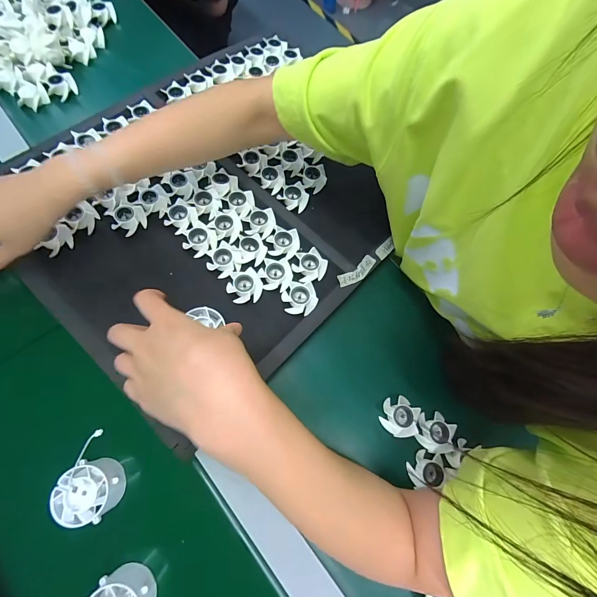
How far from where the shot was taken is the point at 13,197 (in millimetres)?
264

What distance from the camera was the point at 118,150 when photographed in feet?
0.959

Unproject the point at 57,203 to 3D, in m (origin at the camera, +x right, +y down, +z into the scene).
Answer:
(-0.221, -0.087, 0.282)

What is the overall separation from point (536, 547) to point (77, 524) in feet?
1.170

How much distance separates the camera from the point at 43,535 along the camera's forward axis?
32.4 cm

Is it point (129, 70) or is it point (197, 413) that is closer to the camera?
point (197, 413)

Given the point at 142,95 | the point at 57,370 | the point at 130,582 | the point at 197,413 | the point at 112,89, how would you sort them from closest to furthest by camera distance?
the point at 197,413, the point at 130,582, the point at 57,370, the point at 142,95, the point at 112,89

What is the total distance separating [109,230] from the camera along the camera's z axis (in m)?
0.383

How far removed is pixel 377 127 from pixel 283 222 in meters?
0.171

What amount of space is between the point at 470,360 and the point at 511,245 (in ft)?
0.359

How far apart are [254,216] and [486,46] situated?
0.923 feet

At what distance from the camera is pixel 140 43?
1.689ft

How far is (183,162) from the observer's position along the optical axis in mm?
334

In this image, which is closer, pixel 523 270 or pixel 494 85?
pixel 494 85

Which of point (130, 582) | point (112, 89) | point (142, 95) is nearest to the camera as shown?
point (130, 582)

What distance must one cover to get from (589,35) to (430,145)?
10.2 cm

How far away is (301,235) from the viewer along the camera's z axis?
1.298 feet

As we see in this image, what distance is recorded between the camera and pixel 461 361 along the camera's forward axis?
0.294m

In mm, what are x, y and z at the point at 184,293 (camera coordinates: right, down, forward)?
(-137, -6, 371)

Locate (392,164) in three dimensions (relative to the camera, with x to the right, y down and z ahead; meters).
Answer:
(0.088, -0.127, 0.289)

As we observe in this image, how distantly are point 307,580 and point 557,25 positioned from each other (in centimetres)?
45.3

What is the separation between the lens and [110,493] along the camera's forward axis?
29.3 cm

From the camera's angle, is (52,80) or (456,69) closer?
(456,69)
